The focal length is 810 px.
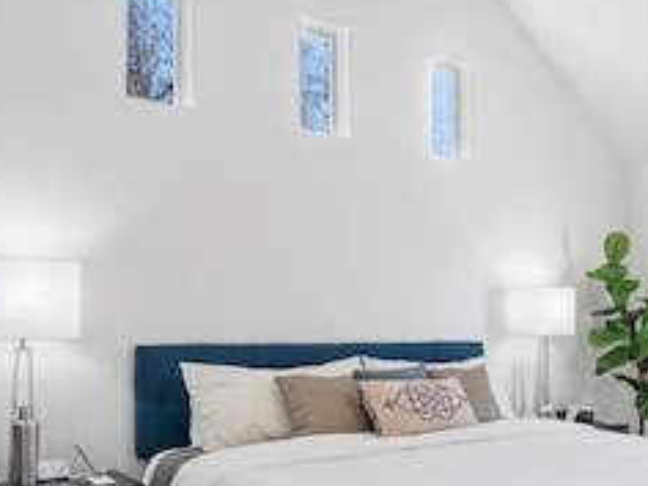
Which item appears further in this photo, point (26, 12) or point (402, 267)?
point (402, 267)

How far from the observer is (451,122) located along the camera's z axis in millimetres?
4915

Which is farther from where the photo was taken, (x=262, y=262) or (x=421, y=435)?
(x=262, y=262)

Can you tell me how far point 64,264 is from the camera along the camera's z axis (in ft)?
10.6

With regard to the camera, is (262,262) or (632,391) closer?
(262,262)

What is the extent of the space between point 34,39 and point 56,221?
72 centimetres

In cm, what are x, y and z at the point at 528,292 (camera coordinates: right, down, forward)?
(121, 29, 469)

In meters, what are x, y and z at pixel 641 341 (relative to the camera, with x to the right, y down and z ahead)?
(1.90, 0.58, 4.60)

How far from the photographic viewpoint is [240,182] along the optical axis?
4063mm

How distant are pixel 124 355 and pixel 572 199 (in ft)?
9.88

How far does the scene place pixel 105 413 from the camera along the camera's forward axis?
3.61 m

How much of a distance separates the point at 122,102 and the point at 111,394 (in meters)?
1.25

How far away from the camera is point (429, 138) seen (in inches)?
185

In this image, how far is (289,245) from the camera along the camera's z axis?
13.6 ft

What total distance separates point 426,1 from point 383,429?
103 inches

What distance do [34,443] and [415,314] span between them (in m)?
2.08

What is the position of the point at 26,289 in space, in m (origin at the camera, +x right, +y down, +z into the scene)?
(-1.02, 0.19, 3.17)

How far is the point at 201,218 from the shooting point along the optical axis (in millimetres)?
3941

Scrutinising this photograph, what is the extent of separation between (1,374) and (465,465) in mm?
1885

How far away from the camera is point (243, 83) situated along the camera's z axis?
13.6ft

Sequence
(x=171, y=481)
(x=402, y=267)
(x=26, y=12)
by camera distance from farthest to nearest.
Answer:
1. (x=402, y=267)
2. (x=26, y=12)
3. (x=171, y=481)

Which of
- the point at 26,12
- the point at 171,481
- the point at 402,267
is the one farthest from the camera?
the point at 402,267

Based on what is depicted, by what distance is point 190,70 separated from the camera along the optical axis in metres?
4.03
